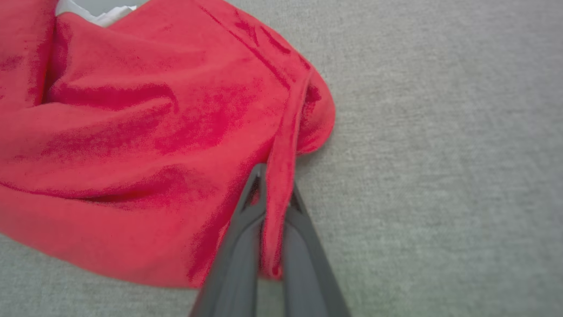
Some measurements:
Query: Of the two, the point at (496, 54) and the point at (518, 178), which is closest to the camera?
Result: point at (518, 178)
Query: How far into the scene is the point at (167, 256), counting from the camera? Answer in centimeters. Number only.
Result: 9.3
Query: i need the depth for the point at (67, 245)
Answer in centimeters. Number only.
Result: 10.3
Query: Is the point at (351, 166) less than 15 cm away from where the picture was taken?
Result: Yes.
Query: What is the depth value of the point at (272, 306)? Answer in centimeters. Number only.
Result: 8.3
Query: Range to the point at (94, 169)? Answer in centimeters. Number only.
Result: 11.6
